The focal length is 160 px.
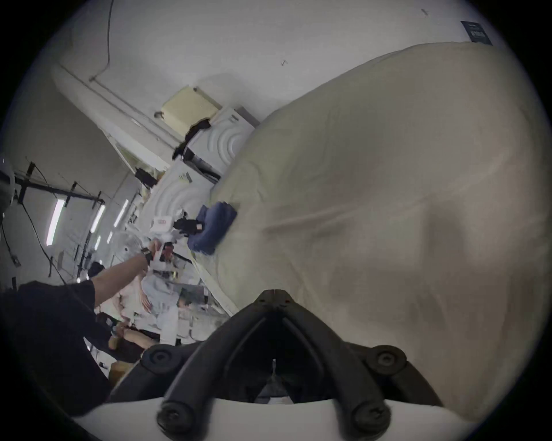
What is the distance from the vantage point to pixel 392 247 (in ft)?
0.409

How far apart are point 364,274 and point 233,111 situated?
1497 mm

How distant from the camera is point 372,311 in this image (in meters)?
0.109

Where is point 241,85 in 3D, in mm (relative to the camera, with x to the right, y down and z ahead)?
(-284, -1122, 1028)

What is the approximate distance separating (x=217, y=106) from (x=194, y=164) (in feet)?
2.471

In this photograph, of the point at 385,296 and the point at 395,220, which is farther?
the point at 395,220

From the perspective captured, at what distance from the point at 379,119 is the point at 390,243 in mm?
233

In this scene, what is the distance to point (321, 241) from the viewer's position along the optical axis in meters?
0.190

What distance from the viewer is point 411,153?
0.146 meters

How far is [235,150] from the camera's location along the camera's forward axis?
1187 millimetres

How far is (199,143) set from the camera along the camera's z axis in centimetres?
101.6

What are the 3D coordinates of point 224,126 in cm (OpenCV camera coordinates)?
(-40.7, -75.3, 112.6)

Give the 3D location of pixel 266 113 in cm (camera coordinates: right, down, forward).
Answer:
(-8.5, -94.9, 124.7)

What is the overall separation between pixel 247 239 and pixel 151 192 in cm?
94.3

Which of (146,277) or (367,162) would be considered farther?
(146,277)

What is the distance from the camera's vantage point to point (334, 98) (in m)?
0.413

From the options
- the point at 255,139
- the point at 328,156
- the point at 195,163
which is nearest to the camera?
the point at 328,156

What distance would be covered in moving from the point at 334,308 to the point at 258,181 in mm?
384

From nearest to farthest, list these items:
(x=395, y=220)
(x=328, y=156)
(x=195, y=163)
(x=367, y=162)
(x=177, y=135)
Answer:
(x=395, y=220)
(x=367, y=162)
(x=328, y=156)
(x=195, y=163)
(x=177, y=135)

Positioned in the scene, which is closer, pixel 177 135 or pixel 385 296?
pixel 385 296

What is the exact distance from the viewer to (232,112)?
45.67 inches

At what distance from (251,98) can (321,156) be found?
1295 mm

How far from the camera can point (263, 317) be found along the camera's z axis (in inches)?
2.94
